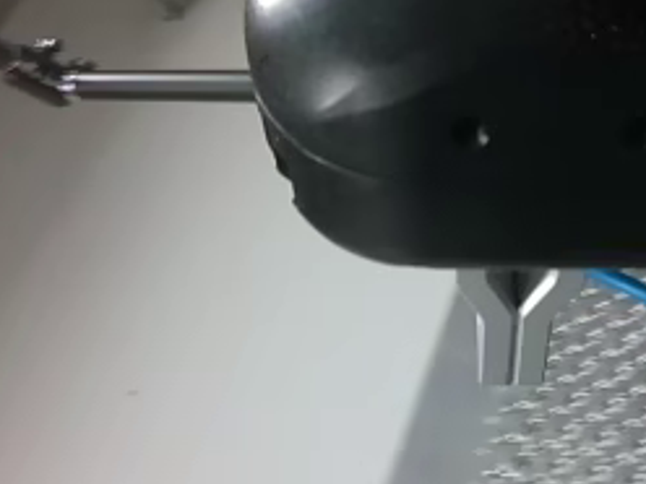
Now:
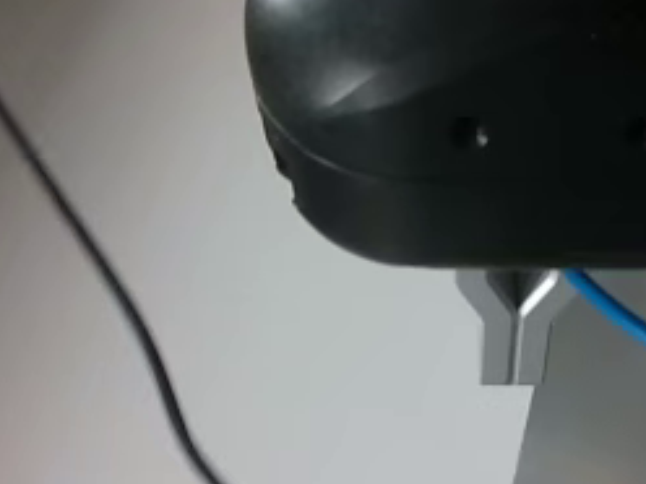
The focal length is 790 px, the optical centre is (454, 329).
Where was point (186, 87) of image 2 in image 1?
[126, 332]
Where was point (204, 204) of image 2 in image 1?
[122, 447]
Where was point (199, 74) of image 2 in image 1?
[138, 321]
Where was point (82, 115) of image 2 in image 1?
[47, 346]
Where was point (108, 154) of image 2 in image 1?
[60, 388]
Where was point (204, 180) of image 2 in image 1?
[125, 425]
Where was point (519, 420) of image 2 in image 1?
out of view
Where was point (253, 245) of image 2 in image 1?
out of view
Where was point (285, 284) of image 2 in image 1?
out of view
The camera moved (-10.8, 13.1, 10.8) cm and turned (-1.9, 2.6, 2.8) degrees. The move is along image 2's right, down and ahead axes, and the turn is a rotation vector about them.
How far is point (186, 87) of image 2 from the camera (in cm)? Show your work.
Same point in image 1: (126, 332)
Lens distortion: small
Corrected for the turn = (126, 332) rotated by (1.9, -2.6, -2.8) degrees = (83, 323)
Shift in y = 323 - 87 = 236 px
Pixels from centre = 323 - 329 = -6 px
Depth = (focal length * move down - pixels from centre * move ahead) / shift = (790 * 13.1 - (-6) * 10.8) / 236 = (10349 - (-64.8)) / 236 = 10413.8 / 236 = 44.1 cm
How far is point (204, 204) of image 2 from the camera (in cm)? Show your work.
Same point in image 1: (122, 447)
Lens distortion: small
Corrected for the turn = (122, 447) rotated by (1.9, -2.6, -2.8) degrees = (86, 440)
Shift in y = 440 - 204 = 236 px
Pixels from centre = 440 - 329 = 111 px
Depth = (focal length * move down - pixels from centre * move ahead) / shift = (790 * 13.1 - 111 * 10.8) / 236 = (10349 - 1198.8) / 236 = 9150.2 / 236 = 38.8 cm
